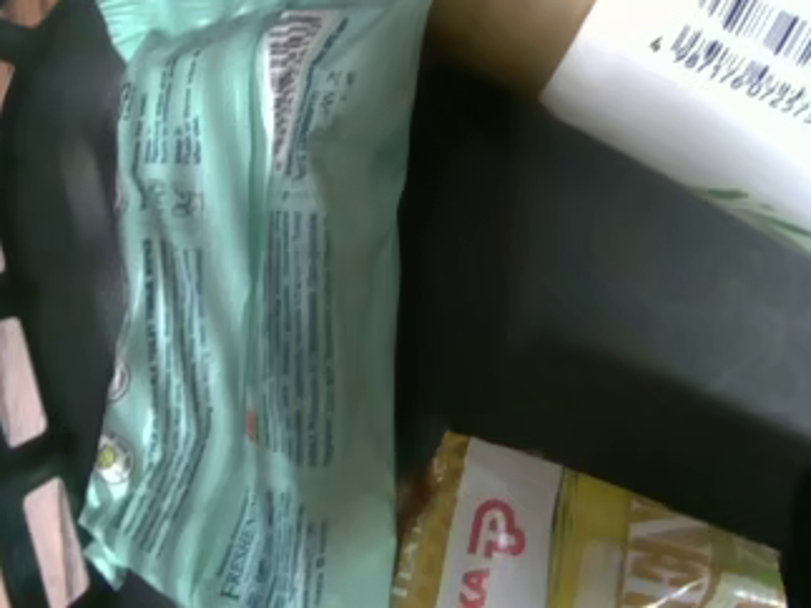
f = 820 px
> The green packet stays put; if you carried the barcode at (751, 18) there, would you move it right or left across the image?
left
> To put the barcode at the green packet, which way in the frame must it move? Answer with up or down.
down
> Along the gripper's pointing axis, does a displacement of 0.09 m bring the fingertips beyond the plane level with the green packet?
yes
